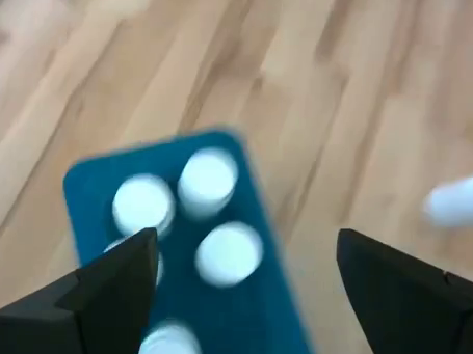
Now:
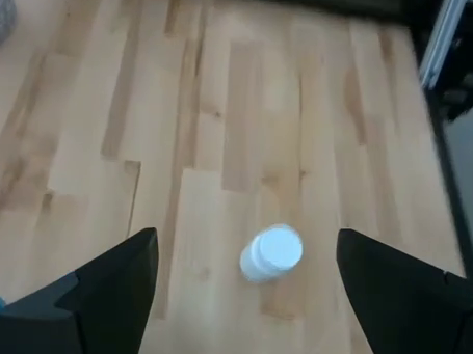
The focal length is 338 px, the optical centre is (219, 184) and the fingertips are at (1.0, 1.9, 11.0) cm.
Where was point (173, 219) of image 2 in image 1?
[368, 145]
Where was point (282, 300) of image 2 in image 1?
[457, 251]
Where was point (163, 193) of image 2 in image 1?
[364, 114]
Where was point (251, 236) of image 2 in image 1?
[441, 182]
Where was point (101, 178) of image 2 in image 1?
[309, 79]
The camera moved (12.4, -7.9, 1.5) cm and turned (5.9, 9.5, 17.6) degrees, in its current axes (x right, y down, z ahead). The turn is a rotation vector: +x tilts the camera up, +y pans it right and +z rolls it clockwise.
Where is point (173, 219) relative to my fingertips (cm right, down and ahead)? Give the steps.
Match in image 1: (368, 145)
Lens distortion: small
With the camera's turn undone = (368, 145) rotated by (-5.9, -9.5, -17.6) degrees = (292, 148)
Disparity in x = 292 - 173 = 119 px
Pixels from centre = 292 - 219 = 73 px
Depth = (focal length * move right - pixels from centre * move ahead) / disparity = (338 * 12.4 - 73 * 1.5) / 119 = (4191.2 - 109.5) / 119 = 4081.7 / 119 = 34.3 cm
Right of the camera = (x - centre x) * depth / focal length = (173 - 219) * 34.3 / 338 = -4.7 cm
Down from the camera = (y - centre y) * depth / focal length = (219 - 184) * 34.3 / 338 = 3.6 cm
Offset = (right, down, depth) - fingertips = (-4.7, 3.6, 34.3) - (1.0, 1.9, 11.0) = (-5.7, 1.7, 23.3) cm
Would closing now pinch that exact spot? no
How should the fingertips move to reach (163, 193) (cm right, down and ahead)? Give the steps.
Match in image 1: (364, 114)
Lens distortion: small
With the camera's turn undone = (364, 114) rotated by (-5.9, -9.5, -17.6) degrees = (280, 122)
Disparity in x = 280 - 163 = 117 px
Pixels from centre = 280 - 219 = 61 px
Depth = (focal length * move right - pixels from centre * move ahead) / disparity = (338 * 12.4 - 61 * 1.5) / 117 = (4191.2 - 91.5) / 117 = 4099.7 / 117 = 35.0 cm
Right of the camera = (x - centre x) * depth / focal length = (163 - 219) * 35.0 / 338 = -5.8 cm
Down from the camera = (y - centre y) * depth / focal length = (193 - 184) * 35.0 / 338 = 0.9 cm
Offset = (right, down, depth) - fingertips = (-5.8, 0.9, 35.0) - (1.0, 1.9, 11.0) = (-6.8, -1.0, 24.0) cm
Would closing now pinch that exact spot? no
